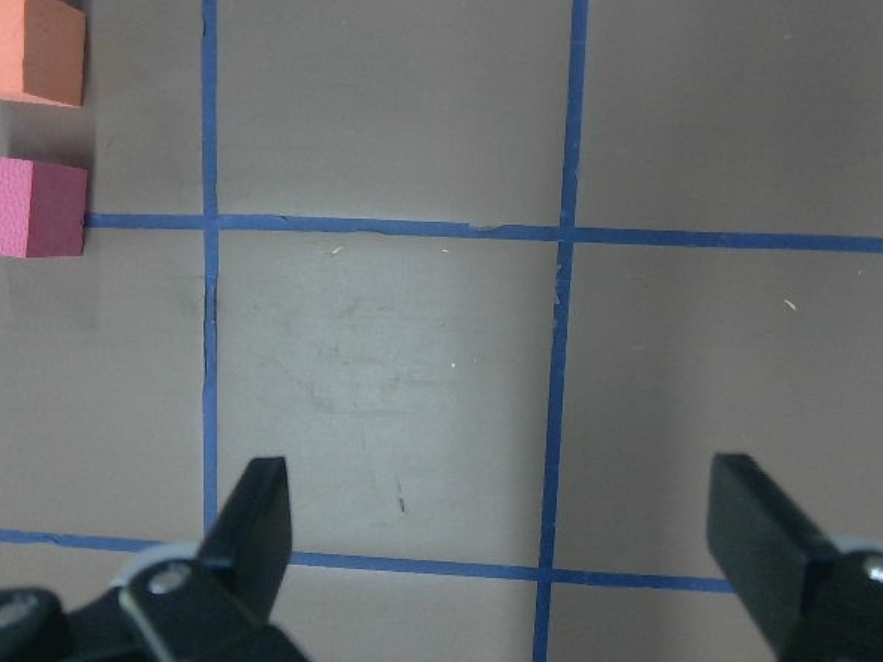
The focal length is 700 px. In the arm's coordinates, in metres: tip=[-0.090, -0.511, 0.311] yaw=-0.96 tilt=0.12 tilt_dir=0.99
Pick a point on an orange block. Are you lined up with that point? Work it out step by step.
Orange block: pixel (17, 44)
Spot straight below the gripper: (496, 312)
Offset right in the picture ≈ -0.280 m
Offset up in the picture ≈ 0.168 m
Picture right, in the arm's axes = (cos(yaw), sin(yaw)) = (cos(-0.96), sin(-0.96)) = (0.574, -0.819)
Picture up, in the arm's axes = (-sin(yaw), cos(yaw)) = (0.819, 0.574)
Move = offset right × picture right + offset up × picture up = -0.280 × (0.574, -0.819) + 0.168 × (0.819, 0.574) = (-0.023, 0.326) m
Goal = tip + move = (-0.090, -0.511) + (-0.023, 0.326) = (-0.113, -0.185) m
Length of the move = √((-0.023)² + 0.326²) = 0.327 m
Lined up (within 0.02 m)? 0.327 ≥ 0.02, so no
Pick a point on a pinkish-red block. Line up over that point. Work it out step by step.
Pinkish-red block: pixel (20, 205)
Spot straight below the gripper: (496, 312)
Offset right in the picture ≈ -0.287 m
Offset up in the picture ≈ 0.074 m
Picture right, in the arm's axes = (cos(yaw), sin(yaw)) = (cos(-0.96), sin(-0.96)) = (0.574, -0.819)
Picture up, in the arm's axes = (-sin(yaw), cos(yaw)) = (0.819, 0.574)
Move = offset right × picture right + offset up × picture up = -0.287 × (0.574, -0.819) + 0.074 × (0.819, 0.574) = (-0.104, 0.278) m
Goal = tip + move = (-0.090, -0.511) + (-0.104, 0.278) = (-0.194, -0.233) m
Length of the move = √((-0.104)² + 0.278²) = 0.297 m
Already lined up (within 0.02 m)? 0.297 ≥ 0.02, so no
